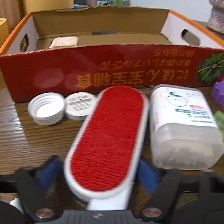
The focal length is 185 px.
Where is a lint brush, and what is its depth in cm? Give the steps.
Pixel: (109, 140)
Endpoints: (74, 139), (140, 155)
Apparent size = √((140 - 74)² + (155 - 139)²) = 68 px
Physical size ≈ 5.6 cm
Depth = focal length × physical size / apparent size = 185 × 5.6 / 68 = 15.2 cm
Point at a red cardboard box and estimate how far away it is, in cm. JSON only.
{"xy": [124, 73], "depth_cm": 21.8}
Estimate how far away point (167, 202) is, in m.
0.066
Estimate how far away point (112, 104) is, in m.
0.180
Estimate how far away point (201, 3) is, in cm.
81.7
